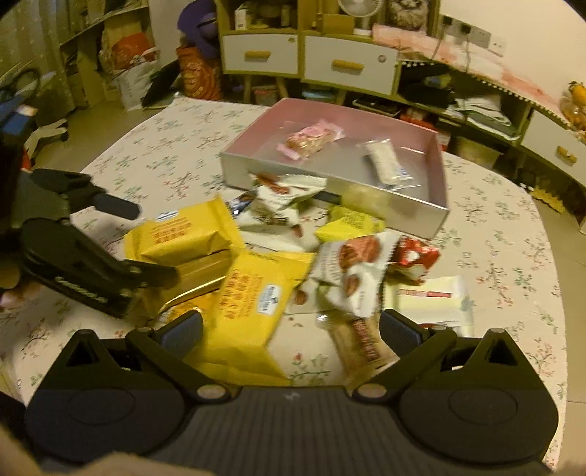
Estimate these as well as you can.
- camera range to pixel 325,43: 82.1 cm.
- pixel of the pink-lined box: 421,208
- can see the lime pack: Yes.
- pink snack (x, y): 311,138
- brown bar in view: Yes.
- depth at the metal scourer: Not in this picture.
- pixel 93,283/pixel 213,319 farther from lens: Pixel 213,319.
